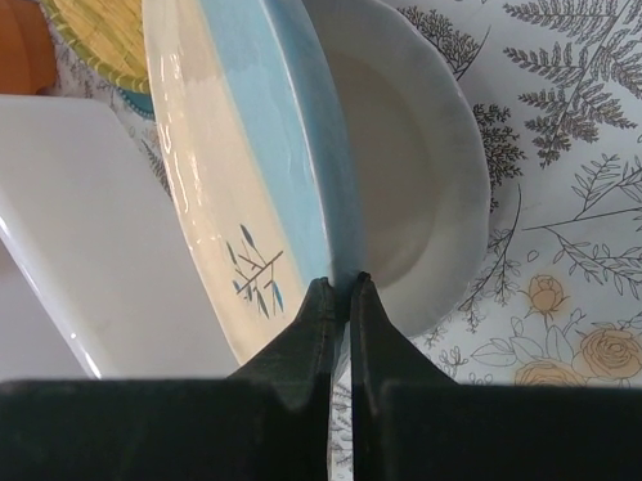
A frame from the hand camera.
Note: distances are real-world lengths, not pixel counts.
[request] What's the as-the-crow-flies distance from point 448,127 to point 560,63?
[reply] 52 millimeters
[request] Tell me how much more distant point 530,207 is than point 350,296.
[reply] 95 millimeters
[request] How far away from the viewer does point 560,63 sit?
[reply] 200 millimeters
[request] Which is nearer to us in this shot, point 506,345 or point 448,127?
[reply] point 448,127
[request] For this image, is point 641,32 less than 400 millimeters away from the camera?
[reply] yes
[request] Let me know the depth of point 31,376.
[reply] 587 millimeters
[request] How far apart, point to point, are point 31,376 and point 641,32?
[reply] 646 millimeters
